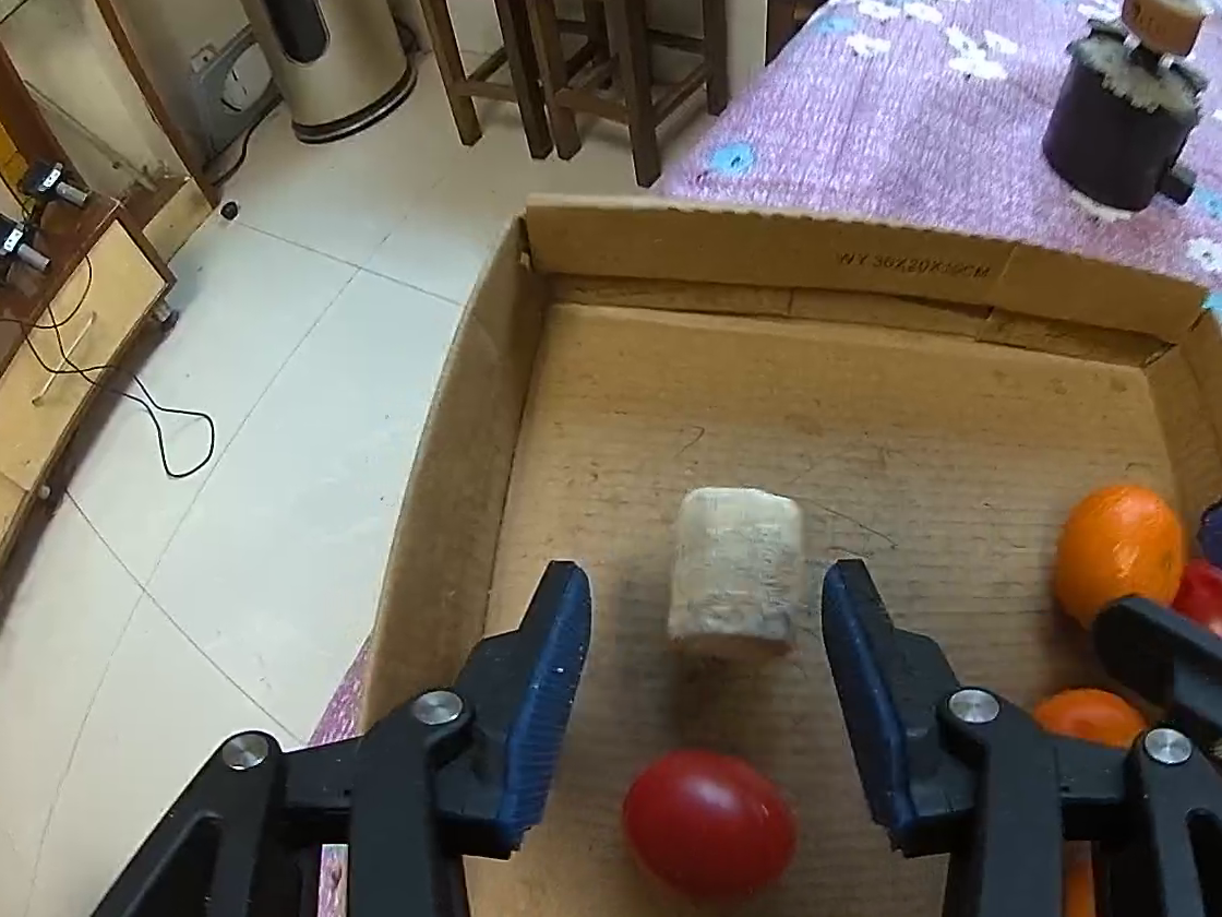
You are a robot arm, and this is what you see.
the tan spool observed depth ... 17.6 centimetres
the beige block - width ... 2.6 centimetres
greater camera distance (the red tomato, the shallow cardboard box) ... The shallow cardboard box
